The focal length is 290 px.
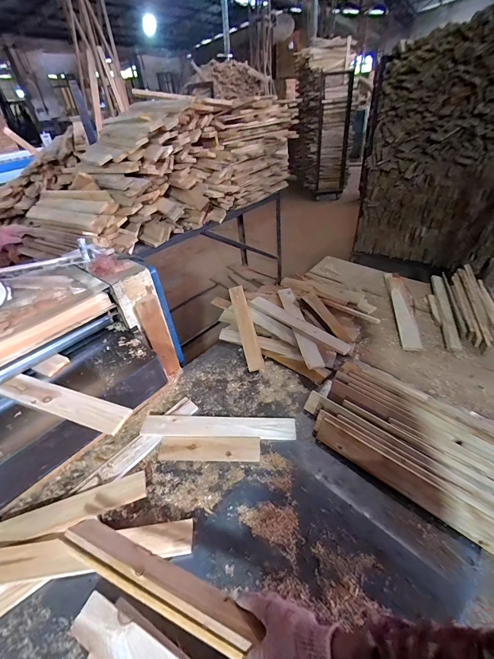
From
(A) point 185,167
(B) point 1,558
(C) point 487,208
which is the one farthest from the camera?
(C) point 487,208

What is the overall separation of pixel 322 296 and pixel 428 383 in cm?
52.8

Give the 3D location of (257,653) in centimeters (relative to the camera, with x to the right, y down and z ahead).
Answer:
(1.5, 46.3, 42.0)

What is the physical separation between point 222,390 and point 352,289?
855 mm

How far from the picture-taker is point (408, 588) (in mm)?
618

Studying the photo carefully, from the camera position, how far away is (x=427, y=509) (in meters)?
0.71

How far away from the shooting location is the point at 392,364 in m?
1.07

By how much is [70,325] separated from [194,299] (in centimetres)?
177.8

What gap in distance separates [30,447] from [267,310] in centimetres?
91.4

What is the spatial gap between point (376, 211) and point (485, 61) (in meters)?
1.02

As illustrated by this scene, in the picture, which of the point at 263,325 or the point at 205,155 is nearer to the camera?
the point at 263,325

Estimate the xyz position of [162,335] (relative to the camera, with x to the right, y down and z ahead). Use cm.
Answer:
(-29.5, 2.0, 102.9)

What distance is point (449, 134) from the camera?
2027 mm

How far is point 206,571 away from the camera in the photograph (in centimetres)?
66.9

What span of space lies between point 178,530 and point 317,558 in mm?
333

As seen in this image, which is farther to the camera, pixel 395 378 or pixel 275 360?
pixel 275 360

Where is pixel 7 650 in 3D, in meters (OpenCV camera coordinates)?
(-0.487, 0.653, 0.600)

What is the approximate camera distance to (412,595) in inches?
24.01

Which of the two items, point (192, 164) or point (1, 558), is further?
point (192, 164)

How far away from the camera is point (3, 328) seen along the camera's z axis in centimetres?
72.4

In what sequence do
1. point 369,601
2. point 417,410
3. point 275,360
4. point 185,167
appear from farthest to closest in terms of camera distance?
point 185,167
point 275,360
point 417,410
point 369,601

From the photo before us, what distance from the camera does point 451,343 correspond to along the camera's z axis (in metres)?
1.08

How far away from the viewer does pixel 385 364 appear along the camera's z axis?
1086mm
